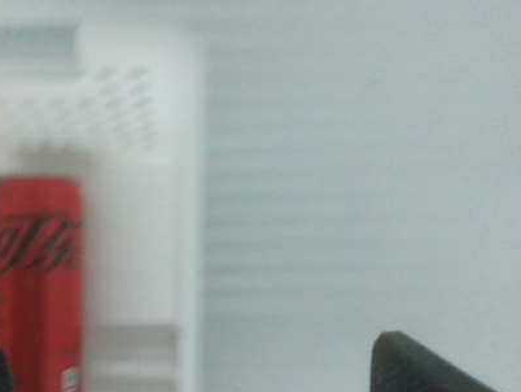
Distance of the can at column 35, row 305 from the lens?
A: 0.88 m B: 0.30 m C: 0.18 m D: 0.51 m
B
To grab the can at column 35, row 305, do I steer left or right?
A: right B: left
B
